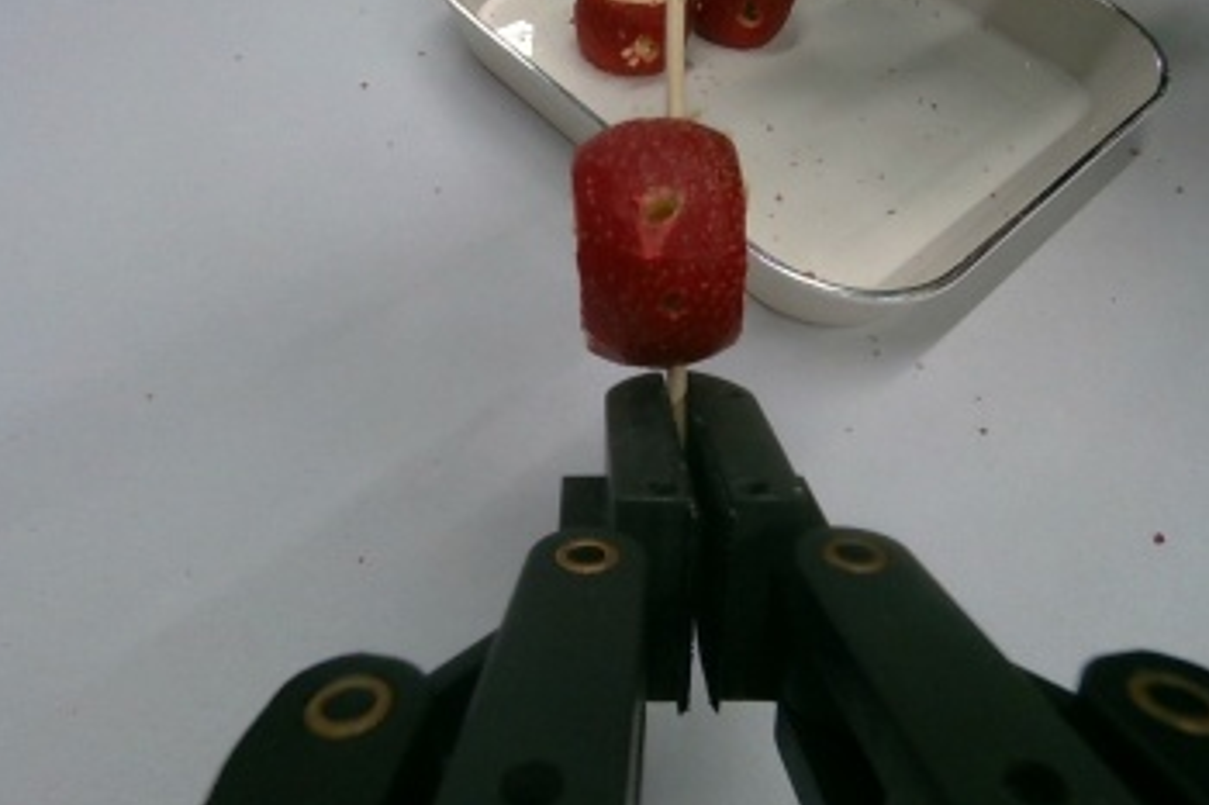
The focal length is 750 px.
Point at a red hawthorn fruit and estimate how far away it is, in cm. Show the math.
Position in the image: (658, 171)
Edge pixels: (659, 119), (659, 364)
Size in the image = 364 - 119 = 245 px
True size ≈ 2.8 cm
Depth = focal length · true size / size in the image = 750 · 2.8 / 245 = 8.6 cm
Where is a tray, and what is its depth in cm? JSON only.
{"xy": [937, 105], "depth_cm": 19.8}
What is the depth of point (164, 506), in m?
0.124
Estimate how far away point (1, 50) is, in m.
0.176
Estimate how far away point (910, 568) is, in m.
0.066
